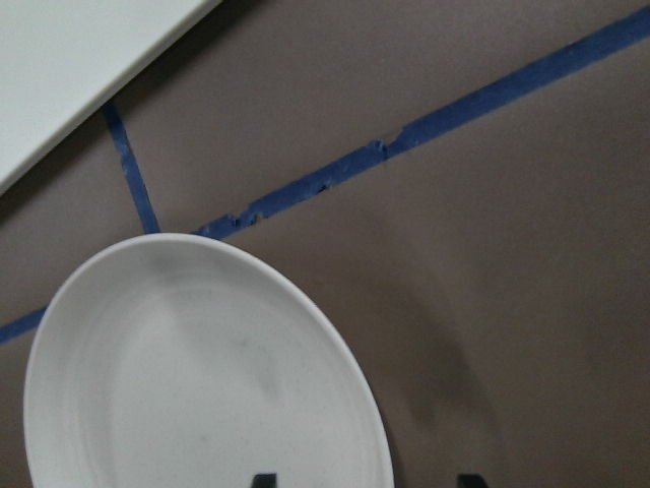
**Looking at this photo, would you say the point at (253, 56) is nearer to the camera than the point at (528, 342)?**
no

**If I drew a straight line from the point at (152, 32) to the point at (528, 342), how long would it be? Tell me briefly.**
They're about 21.4 cm apart.

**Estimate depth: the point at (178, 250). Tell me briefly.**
It's roughly 21.2 cm from the lens.

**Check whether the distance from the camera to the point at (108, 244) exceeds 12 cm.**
yes

